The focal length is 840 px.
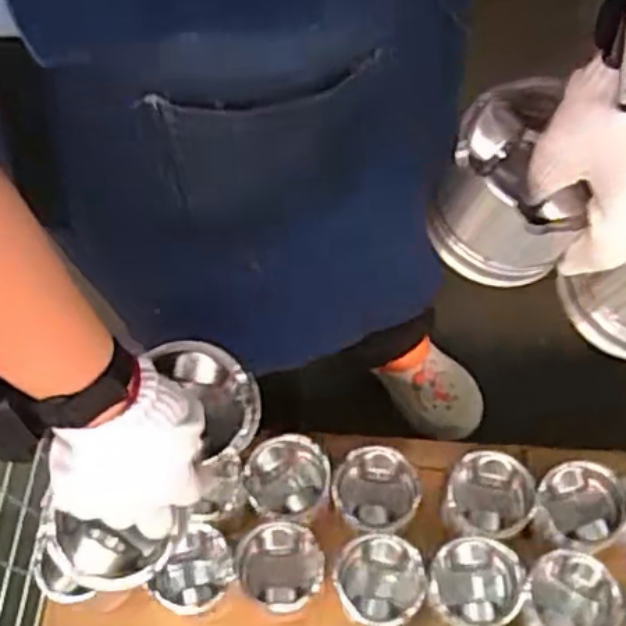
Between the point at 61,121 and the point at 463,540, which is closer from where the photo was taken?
the point at 61,121

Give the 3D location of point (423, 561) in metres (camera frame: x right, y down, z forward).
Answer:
(0.113, 0.253, 0.848)

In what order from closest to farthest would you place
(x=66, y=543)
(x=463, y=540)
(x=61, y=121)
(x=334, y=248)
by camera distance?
(x=61, y=121)
(x=66, y=543)
(x=334, y=248)
(x=463, y=540)

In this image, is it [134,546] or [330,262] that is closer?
[134,546]

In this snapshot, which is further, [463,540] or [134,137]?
[463,540]

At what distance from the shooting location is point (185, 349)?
582mm

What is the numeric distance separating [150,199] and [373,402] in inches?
26.34

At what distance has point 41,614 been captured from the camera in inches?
35.38

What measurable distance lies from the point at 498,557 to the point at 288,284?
14.95 inches

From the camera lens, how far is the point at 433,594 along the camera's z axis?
83.2 cm

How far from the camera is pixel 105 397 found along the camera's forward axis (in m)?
0.481

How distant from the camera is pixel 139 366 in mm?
507

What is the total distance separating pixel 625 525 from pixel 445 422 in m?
0.317

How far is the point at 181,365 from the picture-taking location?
593 millimetres

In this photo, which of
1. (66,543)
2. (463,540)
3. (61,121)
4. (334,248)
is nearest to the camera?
(61,121)

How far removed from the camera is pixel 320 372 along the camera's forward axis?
1147 millimetres

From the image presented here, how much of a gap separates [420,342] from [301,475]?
0.299 meters

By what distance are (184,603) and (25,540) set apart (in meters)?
0.177

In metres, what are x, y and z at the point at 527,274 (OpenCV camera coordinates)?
(0.127, -0.023, 0.493)

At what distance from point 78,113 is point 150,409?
0.578 ft

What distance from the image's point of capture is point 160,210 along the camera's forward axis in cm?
55.2

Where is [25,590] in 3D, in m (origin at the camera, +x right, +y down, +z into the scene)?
(-0.300, 0.290, 0.869)

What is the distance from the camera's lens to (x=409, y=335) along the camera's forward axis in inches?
45.08
